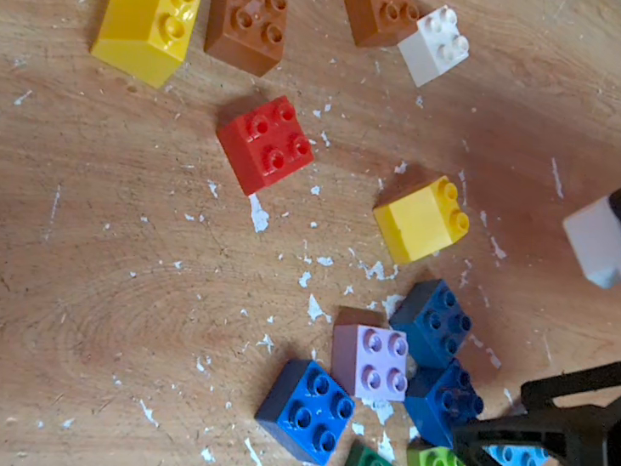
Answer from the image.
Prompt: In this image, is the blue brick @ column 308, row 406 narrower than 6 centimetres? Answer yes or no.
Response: Yes.

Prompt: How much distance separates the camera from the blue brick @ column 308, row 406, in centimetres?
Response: 25.1 centimetres.

